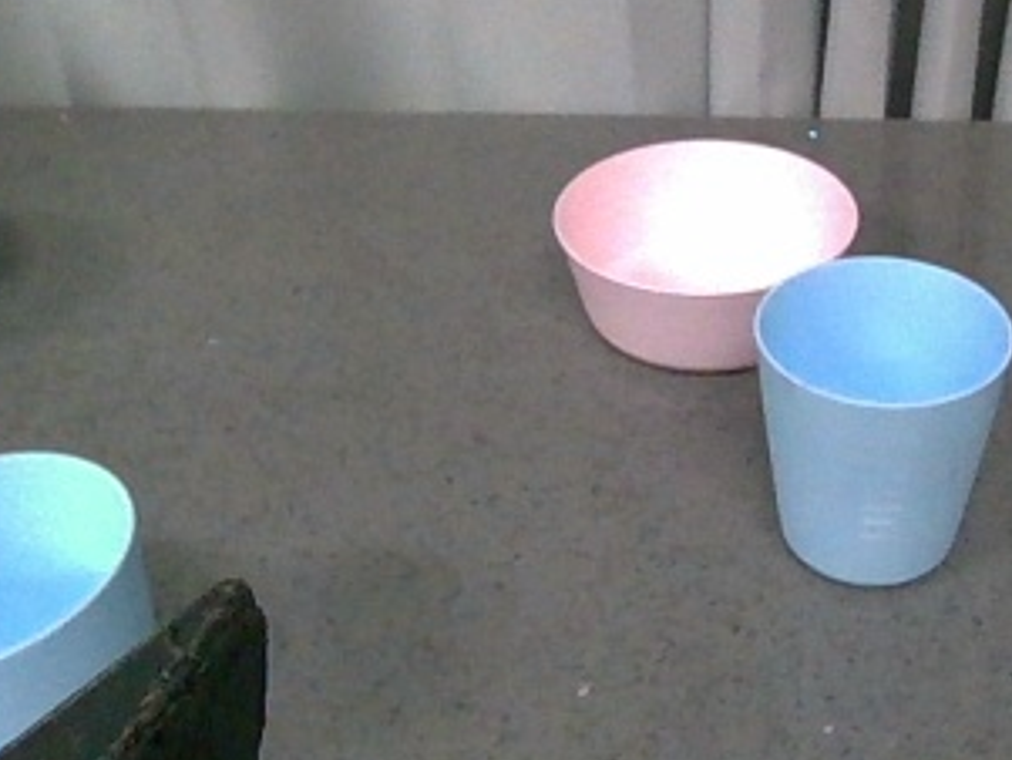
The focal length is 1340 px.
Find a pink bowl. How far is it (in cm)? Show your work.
Position in the image: (677, 230)
Opposite edges: (569, 255), (832, 255)
Span in the image = 832 - 569 = 263 px
Actual span ≈ 10.5 cm
Distance from the camera = focal length * actual span / span in the image = 1340 * 10.5 / 263 = 53.5 cm
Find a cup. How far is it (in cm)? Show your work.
Position in the image: (885, 348)
Opposite edges: (885, 257), (885, 583)
Span in the image = 583 - 257 = 326 px
Actual span ≈ 10.3 cm
Distance from the camera = focal length * actual span / span in the image = 1340 * 10.3 / 326 = 42.3 cm
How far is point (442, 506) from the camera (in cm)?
45.0
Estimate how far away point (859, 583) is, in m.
0.416
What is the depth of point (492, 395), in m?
0.502
